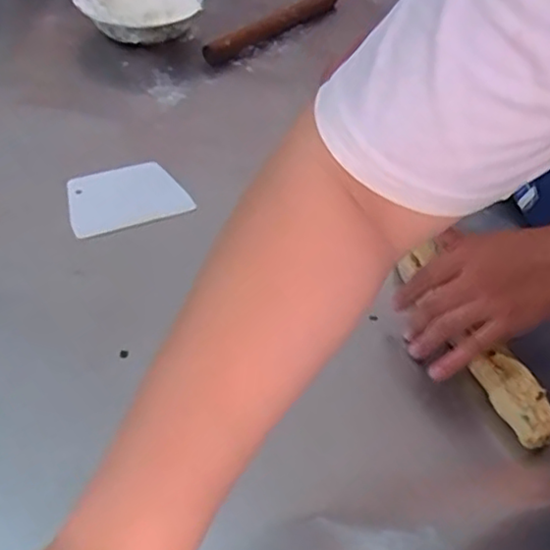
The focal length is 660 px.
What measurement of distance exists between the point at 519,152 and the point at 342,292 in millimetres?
103

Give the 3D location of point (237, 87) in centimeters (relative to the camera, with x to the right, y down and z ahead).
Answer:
(-5.2, -25.8, 90.7)

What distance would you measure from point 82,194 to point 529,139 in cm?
55.7

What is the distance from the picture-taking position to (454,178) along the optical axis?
0.30m

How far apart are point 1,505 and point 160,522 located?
0.30 meters

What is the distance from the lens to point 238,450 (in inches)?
12.07

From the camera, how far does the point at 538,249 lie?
1.736 ft

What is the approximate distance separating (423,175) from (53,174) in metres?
0.56

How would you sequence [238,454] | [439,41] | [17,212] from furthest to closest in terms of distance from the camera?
[17,212] > [238,454] > [439,41]

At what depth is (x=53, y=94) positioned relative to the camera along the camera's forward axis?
0.82 meters

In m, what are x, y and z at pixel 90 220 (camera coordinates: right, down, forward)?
(-0.203, -0.060, 0.727)

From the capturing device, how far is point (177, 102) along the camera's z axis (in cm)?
84.9

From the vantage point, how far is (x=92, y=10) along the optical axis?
89.7 cm

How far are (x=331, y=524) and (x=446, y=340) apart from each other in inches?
6.96

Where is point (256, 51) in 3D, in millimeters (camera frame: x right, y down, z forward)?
(-26, -323, 948)

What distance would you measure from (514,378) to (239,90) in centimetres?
55.5

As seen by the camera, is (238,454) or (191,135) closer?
(238,454)

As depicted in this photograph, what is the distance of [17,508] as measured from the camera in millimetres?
523

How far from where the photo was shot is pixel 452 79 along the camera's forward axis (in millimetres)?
273

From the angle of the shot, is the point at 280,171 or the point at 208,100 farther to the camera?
the point at 208,100

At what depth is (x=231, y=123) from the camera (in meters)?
0.90

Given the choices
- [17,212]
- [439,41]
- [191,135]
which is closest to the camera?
[439,41]

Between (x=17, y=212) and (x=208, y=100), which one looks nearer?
(x=17, y=212)
